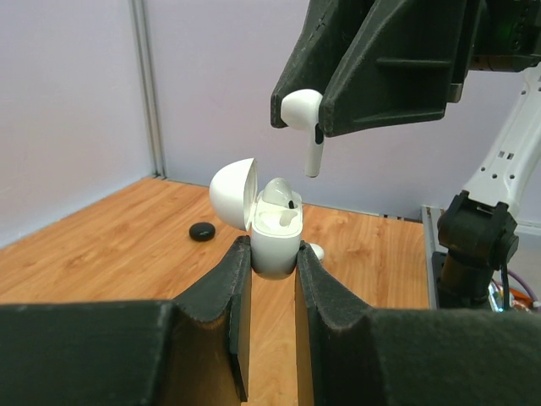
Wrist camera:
Operator: Checking: how far is the white charging case located at x=275, y=245 from my camera right now, in mm? Just the number.
Robot: 121
Operator: Tell me which of pixel x=489, y=123 and pixel x=45, y=300 is more distant from the lens.
Robot: pixel x=489, y=123
Operator: Tell me the distance from the viewpoint to pixel x=486, y=62. I need it in mm. Just the number.
Robot: 252
Operator: For pixel x=172, y=144 and pixel x=365, y=84, whose distance to the camera is larger?
Robot: pixel x=172, y=144
Operator: distance from camera to pixel x=101, y=137, in mm? Just the number.
Robot: 778
Operator: I want to know how far pixel x=124, y=128 is from the camera. I need it in mm. Just the number.
Robot: 842
